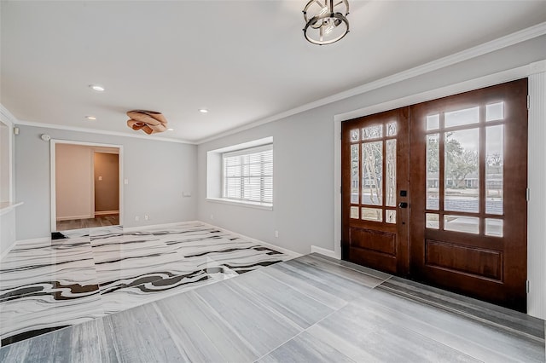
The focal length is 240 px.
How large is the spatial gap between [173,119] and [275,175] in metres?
2.33

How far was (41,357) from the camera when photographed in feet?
5.29

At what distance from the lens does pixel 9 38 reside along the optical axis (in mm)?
2072

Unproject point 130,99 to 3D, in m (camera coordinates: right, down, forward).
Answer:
(-2.16, -1.25, 3.65)

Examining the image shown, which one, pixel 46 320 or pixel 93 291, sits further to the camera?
pixel 93 291

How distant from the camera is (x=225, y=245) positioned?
484cm

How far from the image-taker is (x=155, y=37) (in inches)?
81.7

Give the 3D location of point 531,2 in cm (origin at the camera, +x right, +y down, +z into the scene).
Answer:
(182, -126, 170)

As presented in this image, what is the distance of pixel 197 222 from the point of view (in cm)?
721

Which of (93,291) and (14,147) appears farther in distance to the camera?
(14,147)

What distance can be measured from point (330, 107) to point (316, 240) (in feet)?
6.69

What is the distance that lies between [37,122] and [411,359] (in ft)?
23.5

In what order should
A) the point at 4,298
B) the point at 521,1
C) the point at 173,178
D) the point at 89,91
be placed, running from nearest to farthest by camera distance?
1. the point at 521,1
2. the point at 4,298
3. the point at 89,91
4. the point at 173,178

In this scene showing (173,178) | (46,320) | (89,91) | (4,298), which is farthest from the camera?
(173,178)

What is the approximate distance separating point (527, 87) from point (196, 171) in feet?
23.0

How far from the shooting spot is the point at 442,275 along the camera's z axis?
2.52 meters

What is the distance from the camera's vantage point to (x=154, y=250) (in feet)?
14.7

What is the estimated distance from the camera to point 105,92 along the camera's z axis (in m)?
3.36

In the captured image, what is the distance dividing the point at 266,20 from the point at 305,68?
91 cm

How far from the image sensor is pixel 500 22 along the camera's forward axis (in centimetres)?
192

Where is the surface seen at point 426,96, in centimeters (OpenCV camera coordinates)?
(167, -93, 263)

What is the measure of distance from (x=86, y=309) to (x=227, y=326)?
5.12ft

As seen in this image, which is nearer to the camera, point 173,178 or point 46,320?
point 46,320
